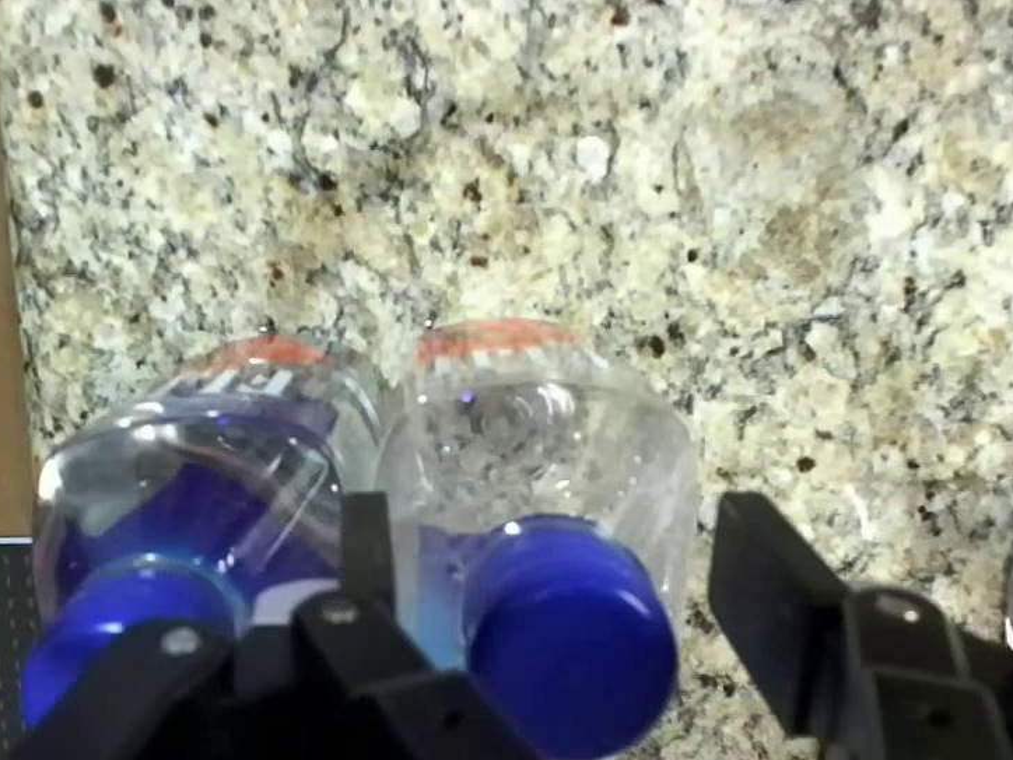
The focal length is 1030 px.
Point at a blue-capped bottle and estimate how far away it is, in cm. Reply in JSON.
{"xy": [539, 455], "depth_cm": 17.2}
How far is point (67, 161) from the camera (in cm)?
30.6
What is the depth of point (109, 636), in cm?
14.5
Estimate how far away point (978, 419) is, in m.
0.310
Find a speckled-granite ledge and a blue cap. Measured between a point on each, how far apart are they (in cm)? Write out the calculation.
Speckled-granite ledge: pixel (868, 179), depth ≈ 29.5 cm
Blue cap: pixel (564, 616), depth ≈ 13.6 cm
Offset across the image ≈ 15.5 cm
Depth offset = 29.5 - 13.6 = 15.9 cm
Total distance = √(offset across the image² + depth offset²) = √(15.5² + 15.9²) = 22.2 cm
